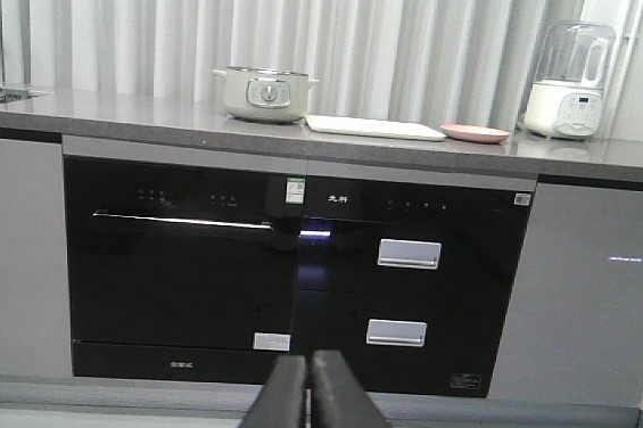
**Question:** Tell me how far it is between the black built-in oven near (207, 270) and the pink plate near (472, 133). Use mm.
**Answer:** about 802 mm

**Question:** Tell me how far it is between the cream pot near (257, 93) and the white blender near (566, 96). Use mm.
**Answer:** about 970 mm

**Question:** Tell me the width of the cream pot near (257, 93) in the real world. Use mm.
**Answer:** about 128 mm

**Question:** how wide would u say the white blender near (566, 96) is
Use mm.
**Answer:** about 227 mm

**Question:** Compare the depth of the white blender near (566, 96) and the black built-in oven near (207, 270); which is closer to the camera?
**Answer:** the black built-in oven

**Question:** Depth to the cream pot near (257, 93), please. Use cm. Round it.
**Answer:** about 149 cm

